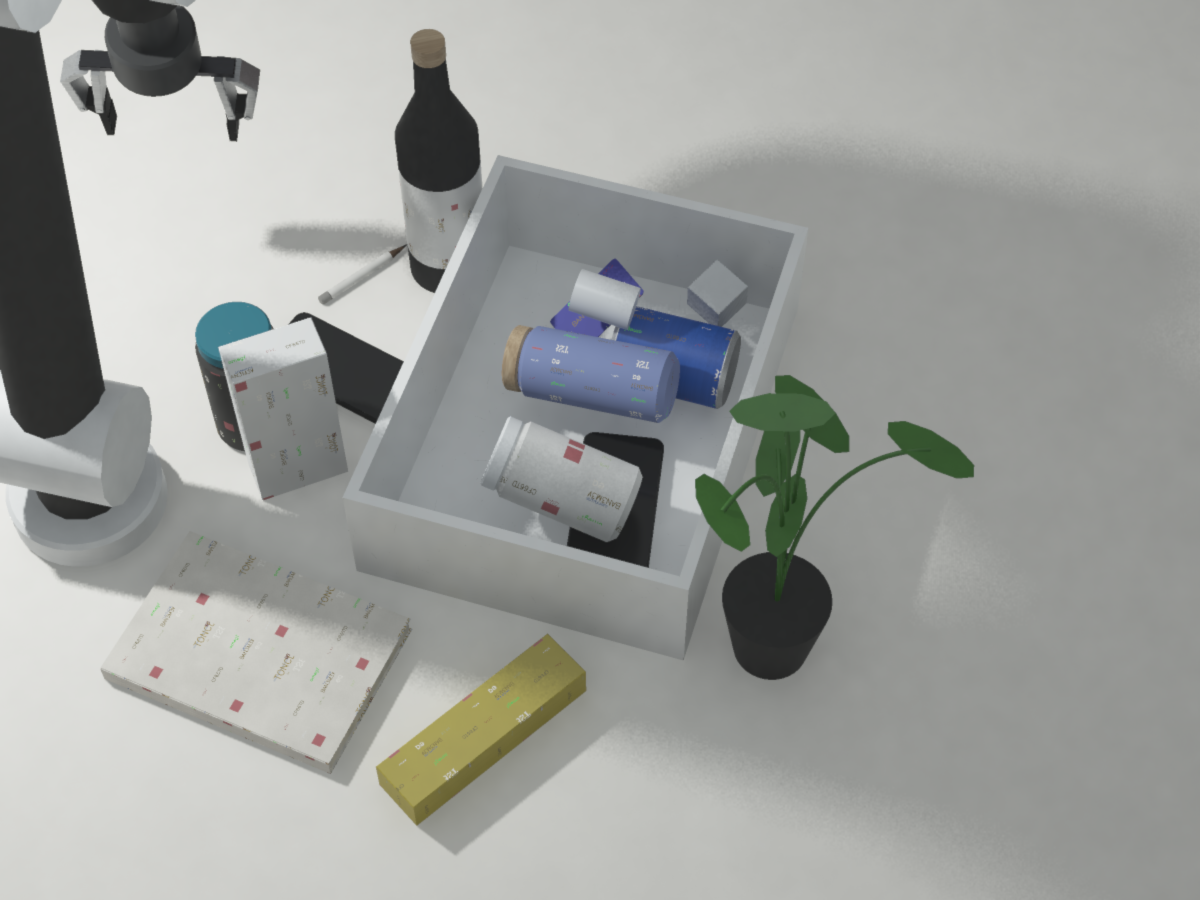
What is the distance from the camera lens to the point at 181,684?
172.3 cm

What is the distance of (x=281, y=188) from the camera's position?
2.056 m

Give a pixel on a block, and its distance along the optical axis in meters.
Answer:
[717, 294], 1.869 meters

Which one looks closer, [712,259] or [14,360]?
[14,360]

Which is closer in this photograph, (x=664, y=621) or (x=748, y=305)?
(x=664, y=621)

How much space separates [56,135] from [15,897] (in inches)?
23.85

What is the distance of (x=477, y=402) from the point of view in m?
1.905

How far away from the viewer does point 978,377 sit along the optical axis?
6.315 ft

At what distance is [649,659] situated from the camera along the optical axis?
5.766 ft

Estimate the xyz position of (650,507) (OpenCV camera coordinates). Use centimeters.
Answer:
(4.5, 5.1, 182.7)

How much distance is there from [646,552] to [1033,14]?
0.803 meters

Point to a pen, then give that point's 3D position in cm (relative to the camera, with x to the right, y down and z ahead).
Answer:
(359,275), at (-23.3, -16.9, 198.2)

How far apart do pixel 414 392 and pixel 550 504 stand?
162mm

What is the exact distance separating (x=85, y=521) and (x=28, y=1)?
546 mm

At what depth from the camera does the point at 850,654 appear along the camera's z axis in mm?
1760

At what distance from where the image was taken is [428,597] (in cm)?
179.2

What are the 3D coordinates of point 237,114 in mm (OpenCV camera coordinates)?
(-322, -298, 1818)

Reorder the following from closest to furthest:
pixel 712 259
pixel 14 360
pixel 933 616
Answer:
pixel 14 360, pixel 933 616, pixel 712 259

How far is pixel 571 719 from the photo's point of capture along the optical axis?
1.726m
